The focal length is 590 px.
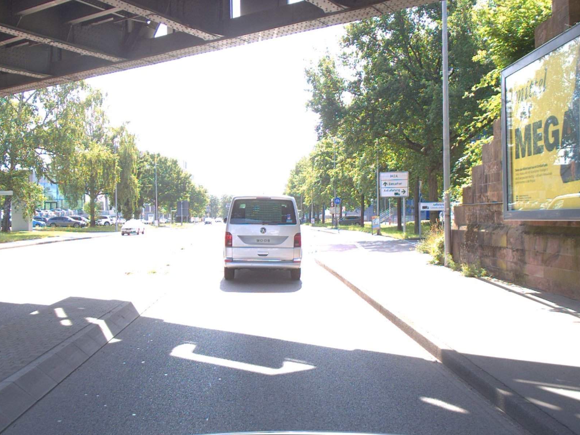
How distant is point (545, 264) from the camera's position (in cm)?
1049

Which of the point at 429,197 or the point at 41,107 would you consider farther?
the point at 41,107

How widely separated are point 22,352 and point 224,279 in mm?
7553

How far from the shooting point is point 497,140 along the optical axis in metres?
11.8

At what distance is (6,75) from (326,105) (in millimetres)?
21832

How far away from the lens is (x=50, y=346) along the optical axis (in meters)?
6.06

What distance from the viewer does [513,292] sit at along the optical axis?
10.5 meters

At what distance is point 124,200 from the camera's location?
2966 inches

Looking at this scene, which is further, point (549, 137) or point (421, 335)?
point (549, 137)

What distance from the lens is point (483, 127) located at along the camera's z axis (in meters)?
13.2

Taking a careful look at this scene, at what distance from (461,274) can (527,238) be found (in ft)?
8.30

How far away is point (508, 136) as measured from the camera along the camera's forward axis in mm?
11349

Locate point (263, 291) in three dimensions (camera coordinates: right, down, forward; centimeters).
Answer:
(-55, 146, 1205)

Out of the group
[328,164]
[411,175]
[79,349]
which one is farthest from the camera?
[328,164]

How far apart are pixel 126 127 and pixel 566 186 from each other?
221 feet

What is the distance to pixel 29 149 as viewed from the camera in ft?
160

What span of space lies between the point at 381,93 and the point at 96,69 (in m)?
19.8

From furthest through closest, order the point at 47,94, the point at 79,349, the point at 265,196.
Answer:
the point at 47,94, the point at 265,196, the point at 79,349

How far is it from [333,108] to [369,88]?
2338 mm

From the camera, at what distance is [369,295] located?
419 inches

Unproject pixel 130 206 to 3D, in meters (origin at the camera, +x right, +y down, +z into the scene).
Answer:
(-19.78, -1.29, 71.97)

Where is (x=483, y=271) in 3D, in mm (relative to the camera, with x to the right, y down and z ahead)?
(4352, 1154, 13327)

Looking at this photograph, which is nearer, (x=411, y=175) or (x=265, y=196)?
(x=265, y=196)
